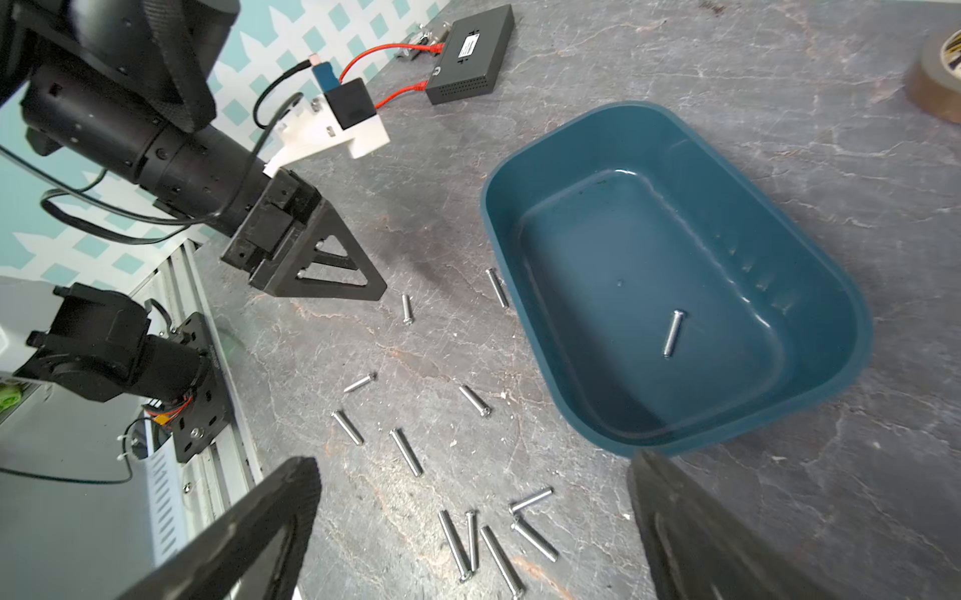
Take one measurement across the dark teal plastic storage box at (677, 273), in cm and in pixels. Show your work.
True size ≈ 25.3 cm
Edge pixels: (608, 105), (742, 432)
Size in the image = √((742 − 608)² + (432 − 105)²) = 353 px
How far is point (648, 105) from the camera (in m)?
0.276
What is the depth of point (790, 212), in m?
0.263
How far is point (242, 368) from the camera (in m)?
0.408
